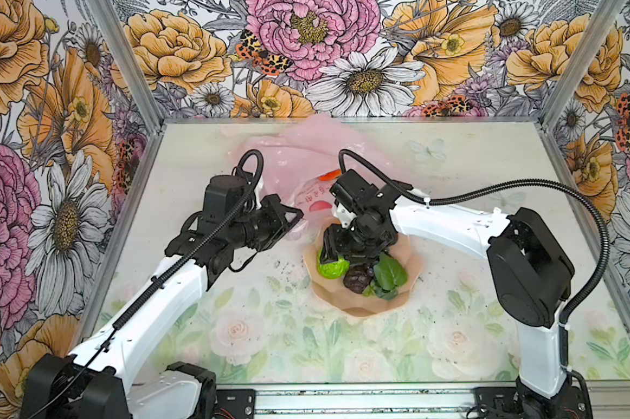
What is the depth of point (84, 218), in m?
0.931
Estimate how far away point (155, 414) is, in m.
0.540
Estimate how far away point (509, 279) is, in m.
0.508
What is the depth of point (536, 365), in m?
0.617
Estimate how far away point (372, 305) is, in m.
0.872
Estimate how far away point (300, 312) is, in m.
0.874
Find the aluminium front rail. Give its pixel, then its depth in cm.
(366, 414), 76.2 cm
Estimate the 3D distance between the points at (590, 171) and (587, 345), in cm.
46.7
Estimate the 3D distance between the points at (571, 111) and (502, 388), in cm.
79.0
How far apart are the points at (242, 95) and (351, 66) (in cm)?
33.6
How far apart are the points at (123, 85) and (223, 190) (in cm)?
67.8
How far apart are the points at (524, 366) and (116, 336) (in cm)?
58.0
